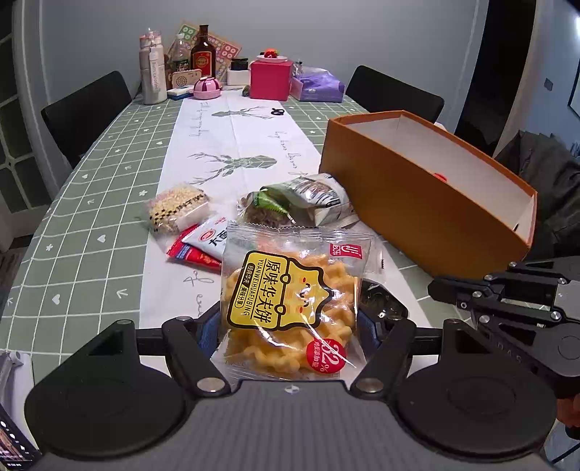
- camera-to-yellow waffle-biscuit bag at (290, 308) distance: 13.0 cm
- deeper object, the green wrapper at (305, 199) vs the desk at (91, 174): the desk
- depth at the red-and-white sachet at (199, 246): 28.7 cm
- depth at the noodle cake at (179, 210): 31.4 cm
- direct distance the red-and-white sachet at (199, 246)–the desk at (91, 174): 33.8 cm
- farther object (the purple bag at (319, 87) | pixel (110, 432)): the purple bag at (319, 87)
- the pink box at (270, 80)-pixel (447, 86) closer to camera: the pink box at (270, 80)
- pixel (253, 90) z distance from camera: 72.6 cm
